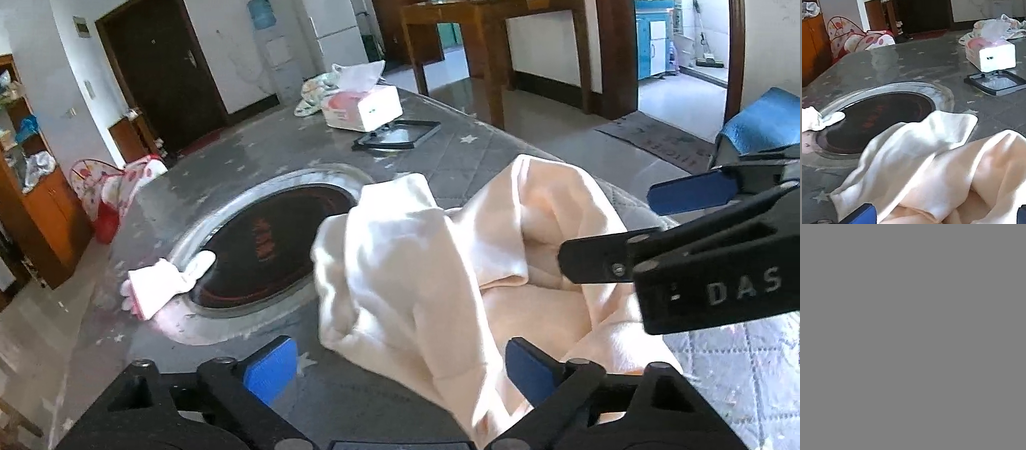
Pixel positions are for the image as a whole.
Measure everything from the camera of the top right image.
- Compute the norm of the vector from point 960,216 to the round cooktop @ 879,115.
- 314 mm.
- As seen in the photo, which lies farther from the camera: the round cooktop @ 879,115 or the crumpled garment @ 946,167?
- The round cooktop.
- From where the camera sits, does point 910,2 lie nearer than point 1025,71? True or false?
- False.
